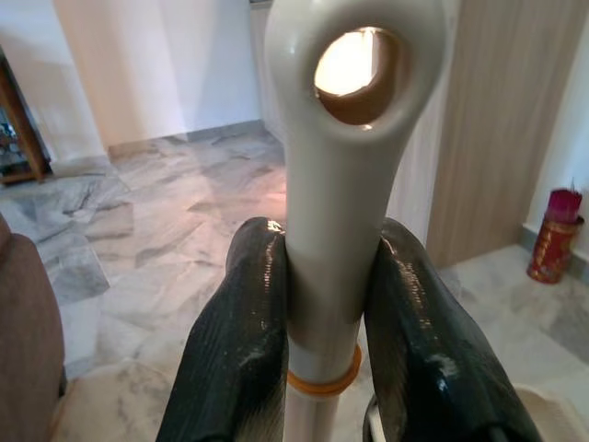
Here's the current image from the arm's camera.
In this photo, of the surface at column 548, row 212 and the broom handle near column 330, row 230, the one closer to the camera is the broom handle near column 330, row 230.
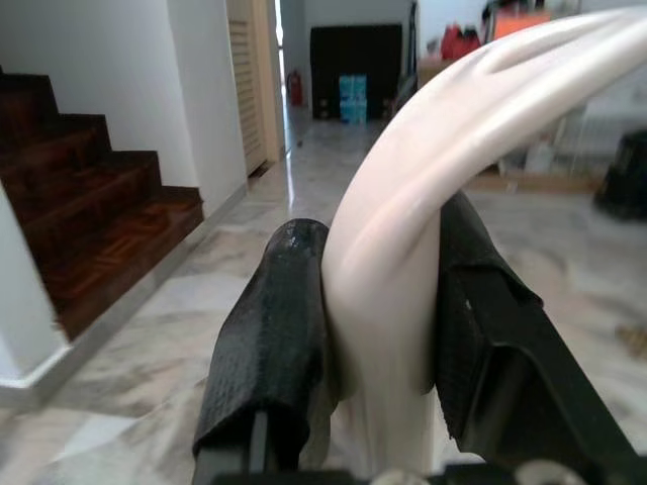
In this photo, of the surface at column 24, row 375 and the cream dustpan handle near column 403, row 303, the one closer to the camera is the cream dustpan handle near column 403, row 303.
